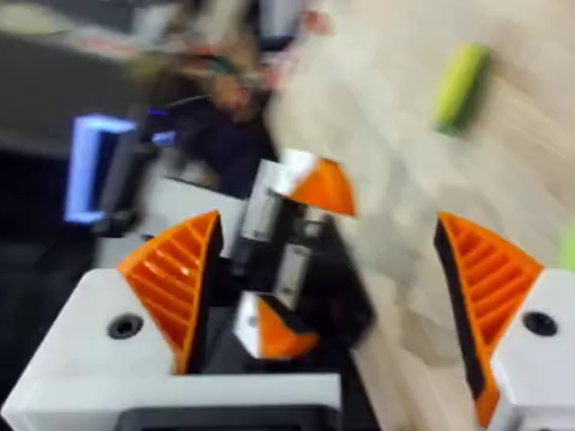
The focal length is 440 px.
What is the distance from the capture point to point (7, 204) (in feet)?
9.720

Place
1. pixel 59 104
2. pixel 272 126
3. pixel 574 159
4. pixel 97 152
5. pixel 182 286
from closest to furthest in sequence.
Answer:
pixel 182 286
pixel 574 159
pixel 272 126
pixel 97 152
pixel 59 104

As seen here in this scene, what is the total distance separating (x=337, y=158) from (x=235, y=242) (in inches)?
12.35

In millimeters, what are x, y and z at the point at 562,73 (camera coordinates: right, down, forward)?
(225, -117, 341)

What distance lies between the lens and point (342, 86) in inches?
27.50

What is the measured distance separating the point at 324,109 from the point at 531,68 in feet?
1.340

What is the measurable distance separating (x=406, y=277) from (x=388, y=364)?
0.335 feet

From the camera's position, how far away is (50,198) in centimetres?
308.5

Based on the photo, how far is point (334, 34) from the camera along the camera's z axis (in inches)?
29.51

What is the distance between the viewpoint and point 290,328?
1.220 feet

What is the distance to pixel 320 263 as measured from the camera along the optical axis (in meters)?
0.564

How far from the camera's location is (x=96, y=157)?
2.022 m

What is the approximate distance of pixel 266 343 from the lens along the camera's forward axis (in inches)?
14.83

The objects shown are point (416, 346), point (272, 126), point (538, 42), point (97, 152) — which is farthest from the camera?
point (97, 152)

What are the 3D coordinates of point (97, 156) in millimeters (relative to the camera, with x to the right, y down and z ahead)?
(-838, -264, 2015)

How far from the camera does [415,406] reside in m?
0.445

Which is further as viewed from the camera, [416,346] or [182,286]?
[416,346]

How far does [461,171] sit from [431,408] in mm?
237

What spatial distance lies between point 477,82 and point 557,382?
378 millimetres

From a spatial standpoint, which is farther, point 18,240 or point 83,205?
point 18,240

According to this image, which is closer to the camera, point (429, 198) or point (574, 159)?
point (574, 159)

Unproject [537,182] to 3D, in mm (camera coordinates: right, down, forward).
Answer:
(207, -27, 347)

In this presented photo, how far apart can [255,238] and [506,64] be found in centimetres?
28.5
